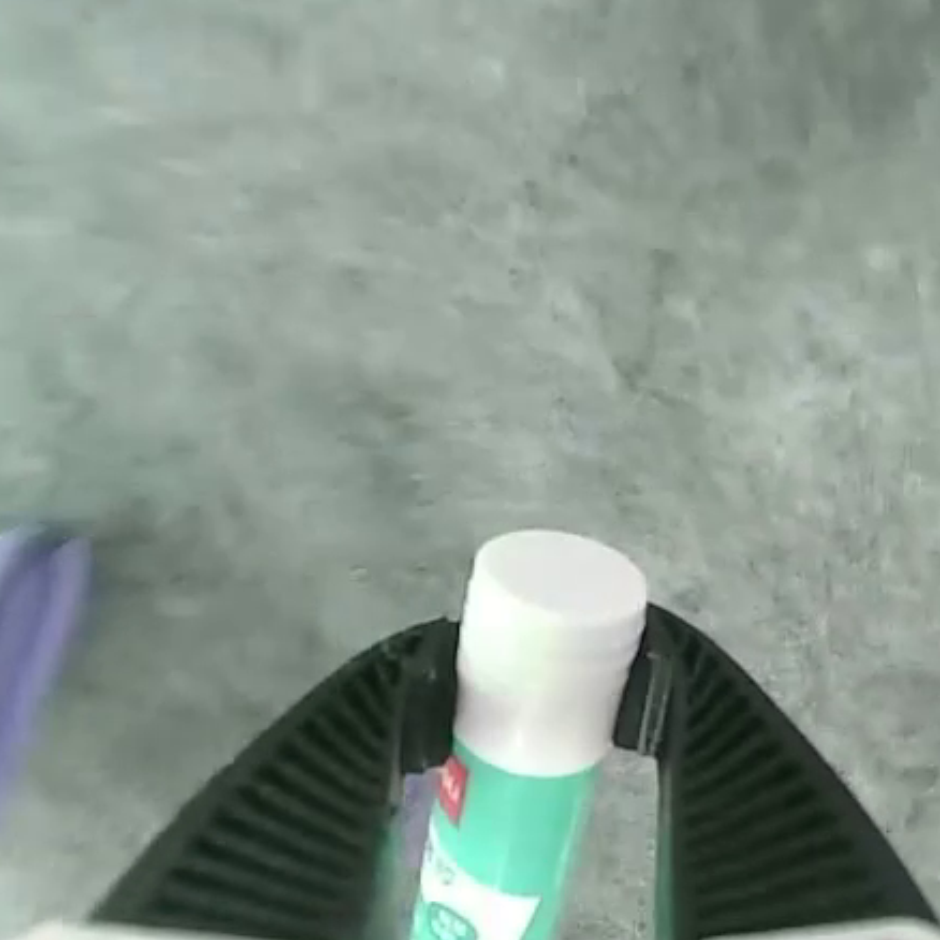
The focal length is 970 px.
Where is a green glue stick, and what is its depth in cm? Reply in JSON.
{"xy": [556, 606], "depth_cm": 11.8}
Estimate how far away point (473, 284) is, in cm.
19.3
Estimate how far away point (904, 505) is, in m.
0.202
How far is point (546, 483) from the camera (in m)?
0.207
